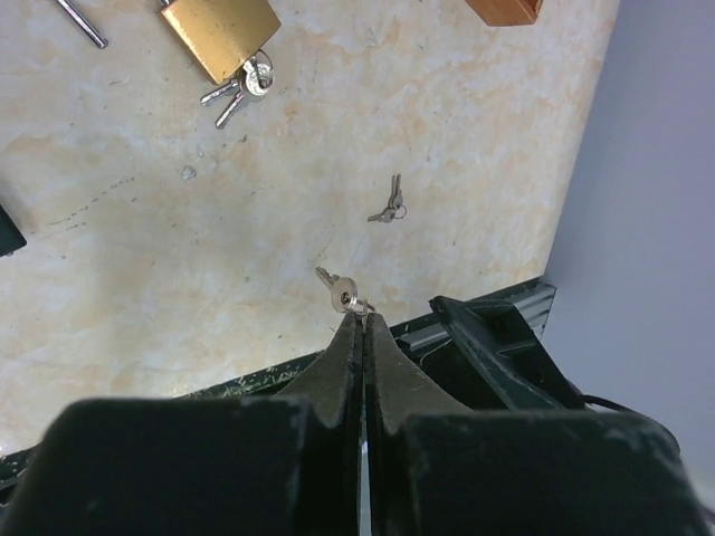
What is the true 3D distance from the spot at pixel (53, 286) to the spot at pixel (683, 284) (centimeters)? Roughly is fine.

74 centimetres

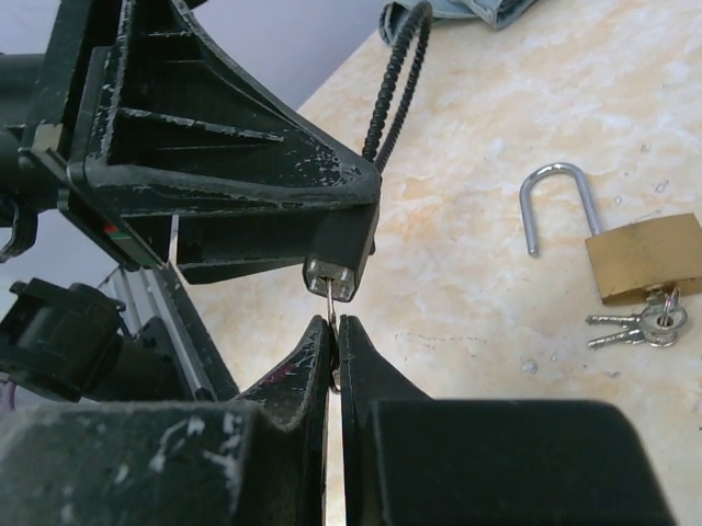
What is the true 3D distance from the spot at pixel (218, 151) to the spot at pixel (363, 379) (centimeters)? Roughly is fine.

9 centimetres

